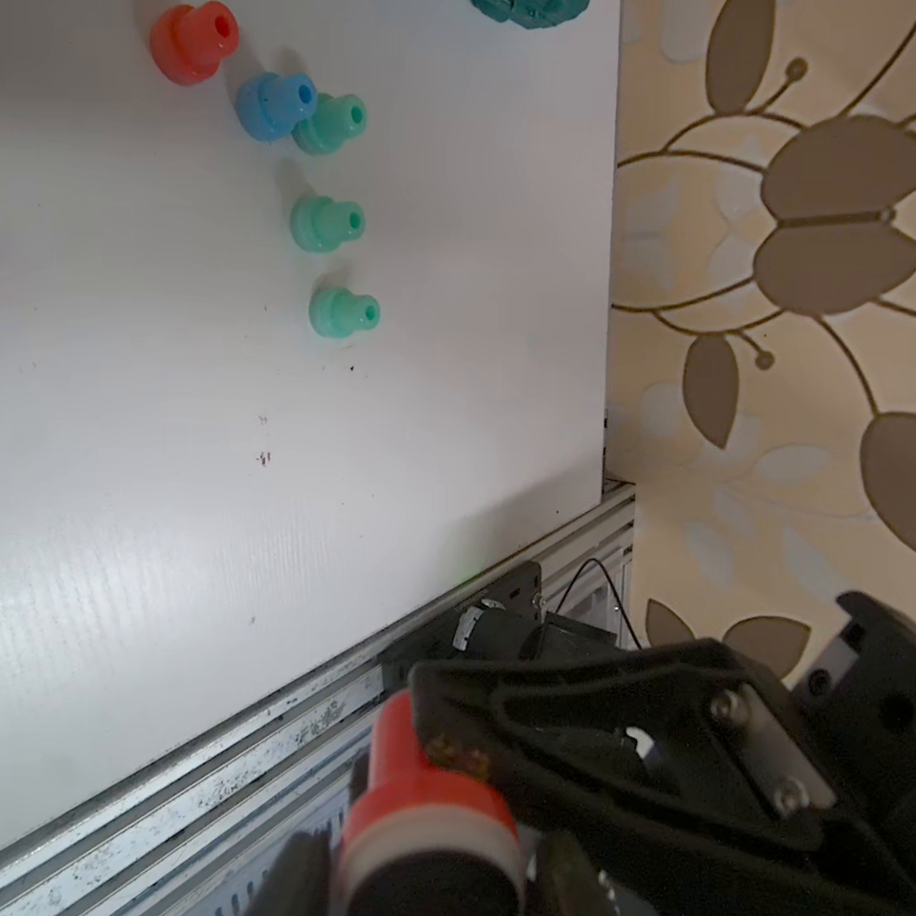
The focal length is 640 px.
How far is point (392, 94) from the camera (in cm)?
37.9
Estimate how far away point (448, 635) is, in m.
0.50
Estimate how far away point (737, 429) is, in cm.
65.5
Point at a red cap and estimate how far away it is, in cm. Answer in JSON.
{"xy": [198, 32], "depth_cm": 26.3}
